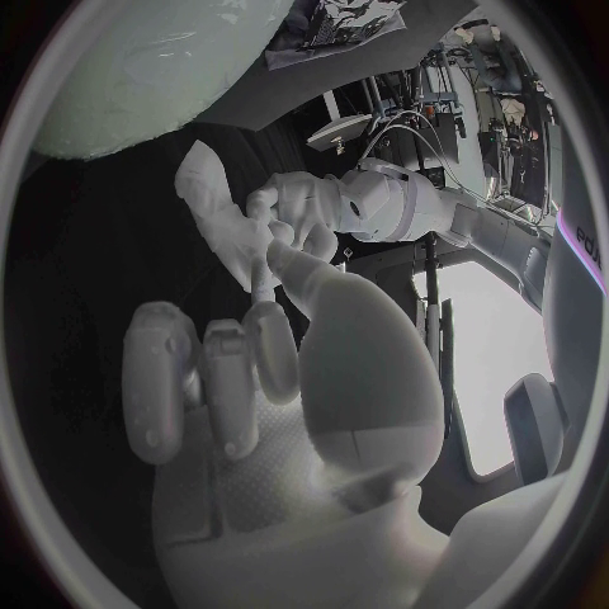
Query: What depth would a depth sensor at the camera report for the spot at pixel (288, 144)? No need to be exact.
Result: 180cm.
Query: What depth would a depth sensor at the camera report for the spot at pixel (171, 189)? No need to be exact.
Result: 47cm.
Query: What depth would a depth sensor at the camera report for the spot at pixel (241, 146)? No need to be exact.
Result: 91cm.
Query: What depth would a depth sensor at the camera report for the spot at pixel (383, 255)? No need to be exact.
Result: 258cm.
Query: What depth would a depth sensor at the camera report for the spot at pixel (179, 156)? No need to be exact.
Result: 49cm.
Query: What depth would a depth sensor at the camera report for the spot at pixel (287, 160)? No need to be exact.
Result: 170cm.
